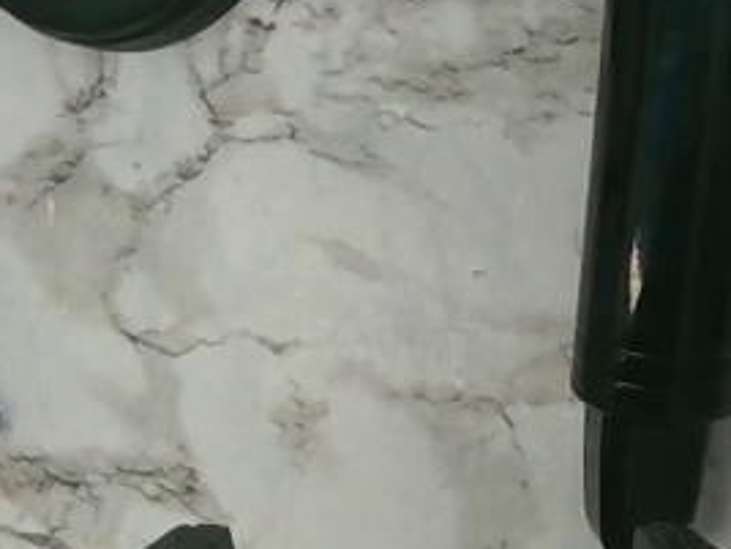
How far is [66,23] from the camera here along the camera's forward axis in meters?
0.261

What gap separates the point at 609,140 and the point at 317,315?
0.092 meters

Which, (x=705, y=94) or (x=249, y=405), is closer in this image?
(x=705, y=94)

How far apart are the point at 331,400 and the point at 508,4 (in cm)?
9.6

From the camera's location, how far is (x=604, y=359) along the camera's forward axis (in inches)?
7.31

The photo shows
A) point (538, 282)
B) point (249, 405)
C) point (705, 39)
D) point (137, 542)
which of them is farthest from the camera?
point (137, 542)

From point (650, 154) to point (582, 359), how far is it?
0.039 metres

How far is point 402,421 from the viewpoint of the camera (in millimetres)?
242

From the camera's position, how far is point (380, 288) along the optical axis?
0.241 meters

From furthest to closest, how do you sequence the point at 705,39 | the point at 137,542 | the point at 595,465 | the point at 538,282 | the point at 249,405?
the point at 137,542 > the point at 249,405 > the point at 538,282 > the point at 595,465 > the point at 705,39

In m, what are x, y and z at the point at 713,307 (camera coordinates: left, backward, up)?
(-0.059, -0.178, -0.005)

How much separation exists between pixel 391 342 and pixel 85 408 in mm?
97

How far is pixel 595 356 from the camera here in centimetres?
18.7

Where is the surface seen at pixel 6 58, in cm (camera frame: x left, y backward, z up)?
(8.9, -28.8, 5.3)

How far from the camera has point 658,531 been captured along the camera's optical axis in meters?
0.130

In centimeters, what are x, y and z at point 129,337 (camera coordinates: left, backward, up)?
(5.9, -28.0, -1.7)

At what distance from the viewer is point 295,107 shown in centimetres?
24.6

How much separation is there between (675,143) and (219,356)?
133 millimetres

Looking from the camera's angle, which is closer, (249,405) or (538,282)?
(538,282)

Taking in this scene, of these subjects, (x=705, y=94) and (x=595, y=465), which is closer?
(x=705, y=94)

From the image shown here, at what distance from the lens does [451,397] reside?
0.235 m

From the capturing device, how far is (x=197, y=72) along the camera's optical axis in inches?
10.17

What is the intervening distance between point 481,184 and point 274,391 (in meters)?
0.074
